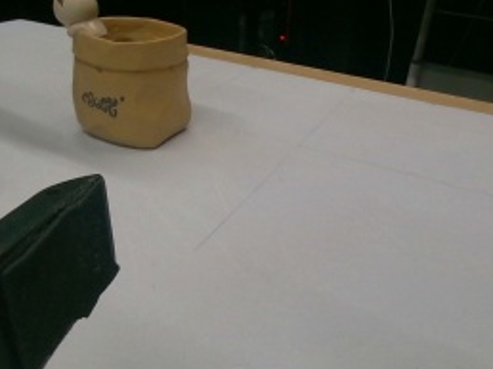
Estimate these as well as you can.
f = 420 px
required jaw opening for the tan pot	3 inches
